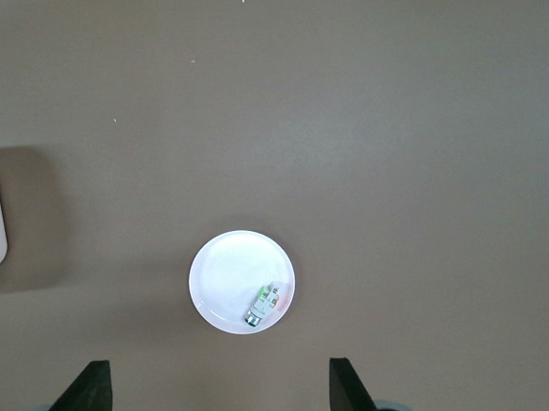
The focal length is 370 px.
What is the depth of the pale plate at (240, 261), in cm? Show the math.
Real span ~ 18.3 cm
Edge pixels: (189, 282), (294, 282)
Span in the image = 294 - 189 = 105 px
Depth = focal length * real span / span in the image = 370 * 18.3 / 105 = 64.5 cm
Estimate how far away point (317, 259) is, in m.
0.65
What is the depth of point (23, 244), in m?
0.66
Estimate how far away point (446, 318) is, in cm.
65.9
